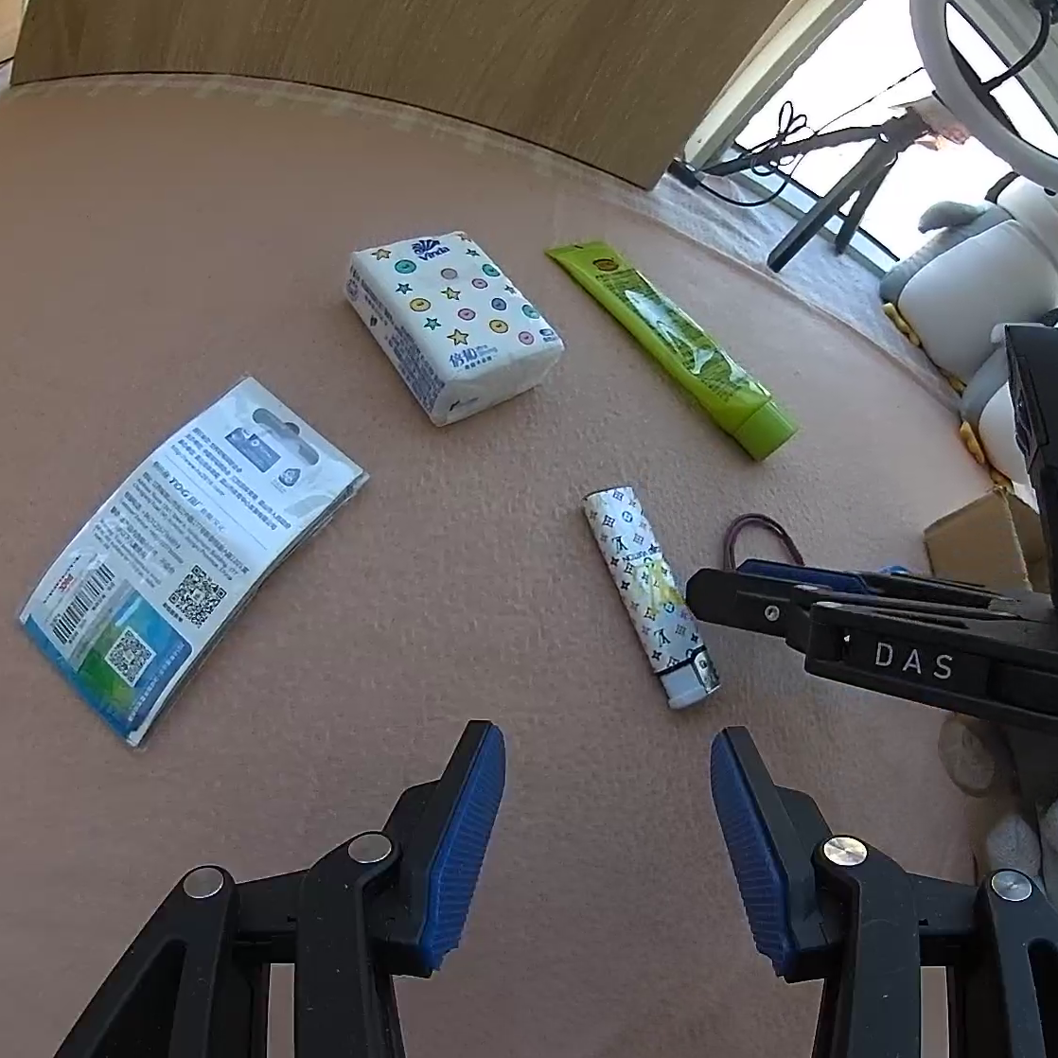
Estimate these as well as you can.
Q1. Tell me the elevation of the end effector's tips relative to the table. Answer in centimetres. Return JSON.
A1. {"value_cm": 4.5}

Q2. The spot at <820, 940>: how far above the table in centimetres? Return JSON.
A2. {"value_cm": 10.8}

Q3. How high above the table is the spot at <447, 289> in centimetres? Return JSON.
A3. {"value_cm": 2.9}

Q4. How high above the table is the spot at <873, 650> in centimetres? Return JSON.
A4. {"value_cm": 8.4}

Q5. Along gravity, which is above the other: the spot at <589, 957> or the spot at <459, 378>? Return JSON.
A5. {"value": "spot at <459, 378>"}

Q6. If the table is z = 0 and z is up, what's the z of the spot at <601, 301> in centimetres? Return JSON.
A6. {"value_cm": 0.0}

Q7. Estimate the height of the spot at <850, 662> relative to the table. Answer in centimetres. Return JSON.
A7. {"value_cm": 7.7}

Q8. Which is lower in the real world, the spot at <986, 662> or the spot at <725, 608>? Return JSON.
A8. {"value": "spot at <725, 608>"}

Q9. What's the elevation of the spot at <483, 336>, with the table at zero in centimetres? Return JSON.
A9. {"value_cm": 2.8}

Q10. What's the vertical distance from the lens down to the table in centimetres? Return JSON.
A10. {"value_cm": 16.3}

